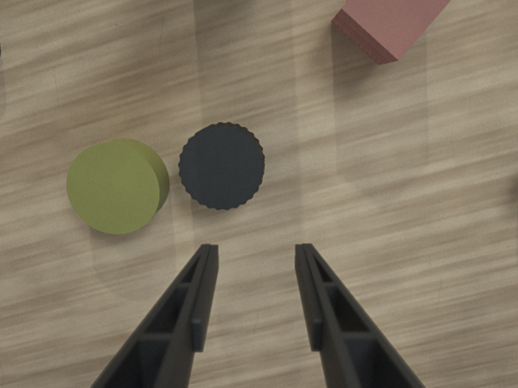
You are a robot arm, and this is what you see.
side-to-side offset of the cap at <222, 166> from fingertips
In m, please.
It comes to 0.018 meters to the left.

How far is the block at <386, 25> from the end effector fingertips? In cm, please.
Distance is 12.3 centimeters.

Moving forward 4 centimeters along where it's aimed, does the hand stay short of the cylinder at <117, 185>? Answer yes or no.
yes

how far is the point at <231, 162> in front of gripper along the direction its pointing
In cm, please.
I'd say 8.6 centimeters.

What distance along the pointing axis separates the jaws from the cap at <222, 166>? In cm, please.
The cap at <222, 166>: 8.6 centimeters.

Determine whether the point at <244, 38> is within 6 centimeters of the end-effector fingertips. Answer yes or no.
no

